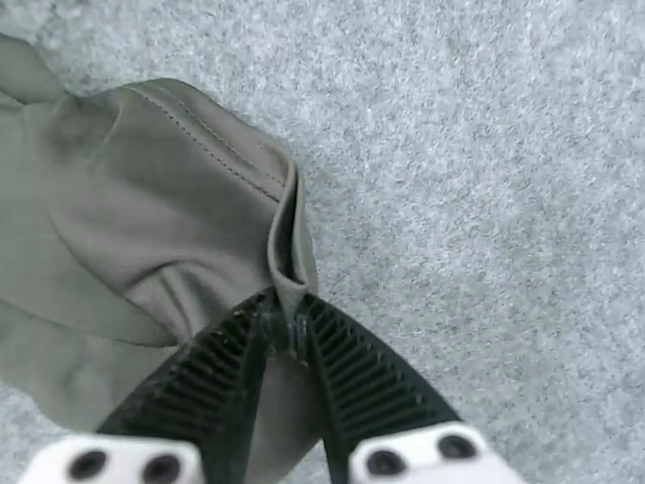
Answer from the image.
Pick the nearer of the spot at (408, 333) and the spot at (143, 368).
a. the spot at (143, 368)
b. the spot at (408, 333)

a.

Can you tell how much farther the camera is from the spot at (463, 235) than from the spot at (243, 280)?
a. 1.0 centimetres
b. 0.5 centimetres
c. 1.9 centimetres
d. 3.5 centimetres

d.

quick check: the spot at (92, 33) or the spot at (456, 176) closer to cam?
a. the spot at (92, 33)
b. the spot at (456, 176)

a.

